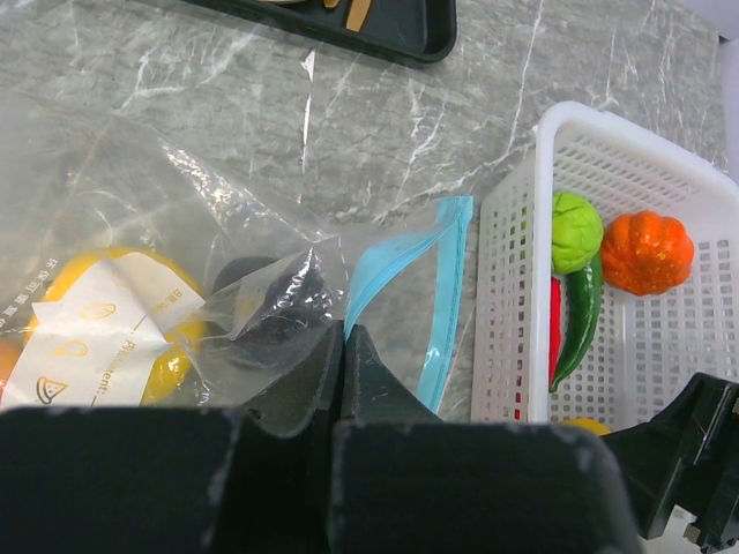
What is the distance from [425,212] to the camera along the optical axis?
1.175 ft

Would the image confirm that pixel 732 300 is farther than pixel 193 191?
Yes

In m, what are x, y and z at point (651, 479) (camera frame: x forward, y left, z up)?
(0.264, -0.168, -0.118)

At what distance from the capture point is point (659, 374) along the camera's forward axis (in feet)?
1.38

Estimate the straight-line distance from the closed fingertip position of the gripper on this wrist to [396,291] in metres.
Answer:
0.20

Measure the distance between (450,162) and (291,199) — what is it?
149 mm

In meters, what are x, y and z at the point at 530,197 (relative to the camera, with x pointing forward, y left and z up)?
(0.295, -0.107, 0.054)

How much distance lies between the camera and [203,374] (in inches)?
10.83

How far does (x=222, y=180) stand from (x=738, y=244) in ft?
1.43

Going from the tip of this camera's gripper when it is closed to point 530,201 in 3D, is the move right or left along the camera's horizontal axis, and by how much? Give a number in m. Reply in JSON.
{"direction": "right", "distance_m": 0.113}

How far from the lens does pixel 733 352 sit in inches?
15.14

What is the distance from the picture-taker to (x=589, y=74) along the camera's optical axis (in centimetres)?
49.0

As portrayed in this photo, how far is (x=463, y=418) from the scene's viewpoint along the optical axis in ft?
1.18

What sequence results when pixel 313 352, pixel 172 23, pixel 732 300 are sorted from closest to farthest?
pixel 313 352 < pixel 172 23 < pixel 732 300

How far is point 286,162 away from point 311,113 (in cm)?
4.4

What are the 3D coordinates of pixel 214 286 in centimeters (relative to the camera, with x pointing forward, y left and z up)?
(28.5, 9.7, -0.4)

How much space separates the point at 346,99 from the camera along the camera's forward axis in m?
0.34

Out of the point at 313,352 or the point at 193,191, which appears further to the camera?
the point at 193,191

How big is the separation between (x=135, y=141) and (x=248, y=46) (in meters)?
0.11

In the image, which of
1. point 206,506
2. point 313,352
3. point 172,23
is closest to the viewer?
point 206,506

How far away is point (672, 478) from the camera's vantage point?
253 millimetres

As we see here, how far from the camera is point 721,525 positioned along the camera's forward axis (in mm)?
245

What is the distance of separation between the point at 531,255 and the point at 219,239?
0.659ft

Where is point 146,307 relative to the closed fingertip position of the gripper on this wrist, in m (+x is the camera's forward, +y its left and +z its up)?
(0.088, 0.111, 0.003)

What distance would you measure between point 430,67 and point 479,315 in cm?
21.5

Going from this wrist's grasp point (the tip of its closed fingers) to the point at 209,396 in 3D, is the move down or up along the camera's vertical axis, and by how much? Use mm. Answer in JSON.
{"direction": "down", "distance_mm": 54}

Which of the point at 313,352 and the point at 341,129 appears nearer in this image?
the point at 313,352
